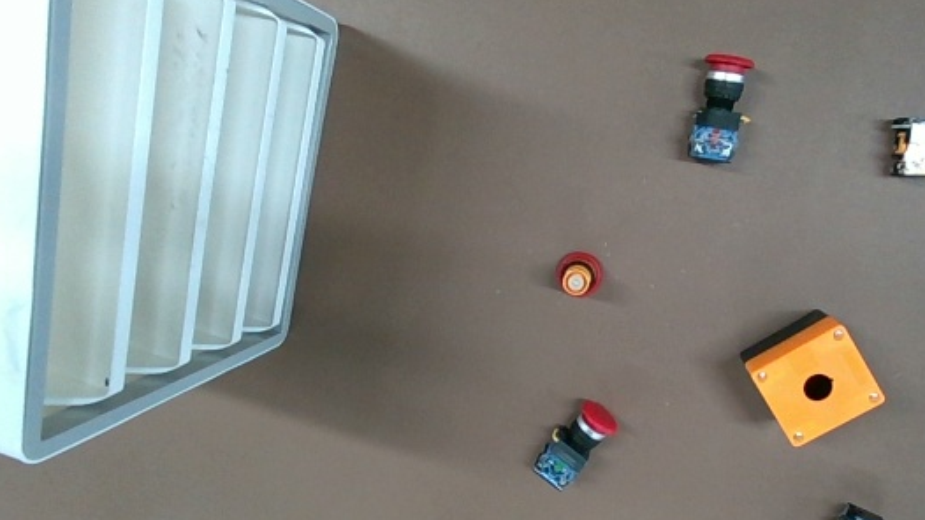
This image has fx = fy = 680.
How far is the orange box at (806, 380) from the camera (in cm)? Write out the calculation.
Physical size ≈ 7.6 cm
Edges: (767, 403), (857, 352)
Size in pixels = √((857 − 767)² + (403 − 352)²) = 103 px
Distance = focal length × physical size ÷ size in pixels = 680 × 7.6 ÷ 103 = 50.2 cm
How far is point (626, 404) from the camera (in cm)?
60.2
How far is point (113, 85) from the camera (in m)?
0.36
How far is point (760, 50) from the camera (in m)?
0.52
